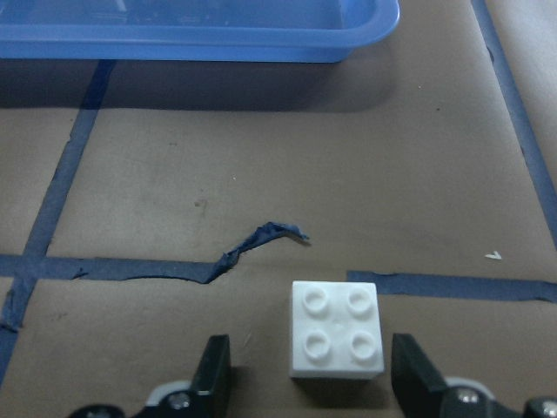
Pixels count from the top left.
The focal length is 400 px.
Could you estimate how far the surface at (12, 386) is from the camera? approx. 0.150 meters
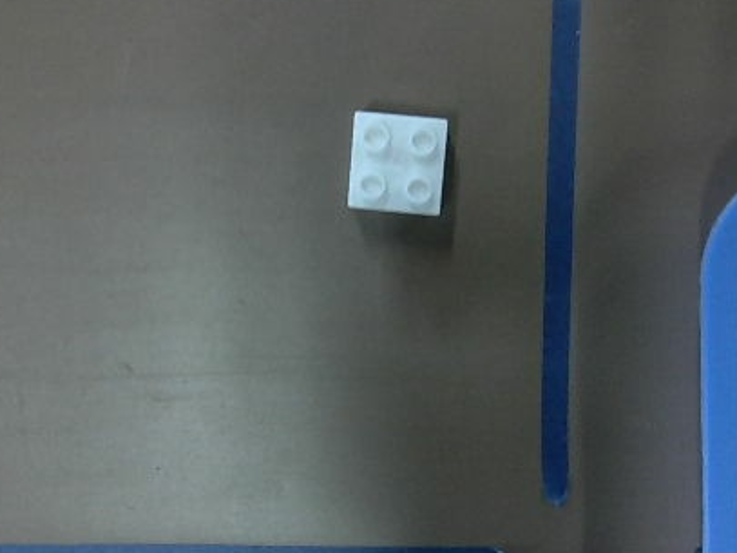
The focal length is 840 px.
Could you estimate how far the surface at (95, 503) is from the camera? approx. 0.331 meters
